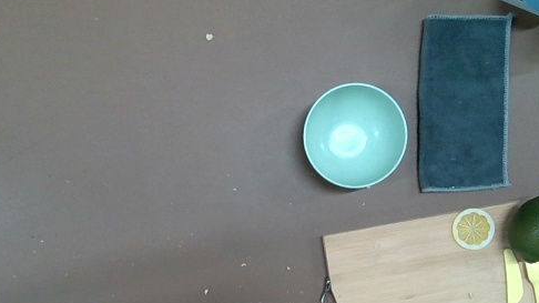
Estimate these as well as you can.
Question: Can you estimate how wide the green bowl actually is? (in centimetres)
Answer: around 13.2 centimeters

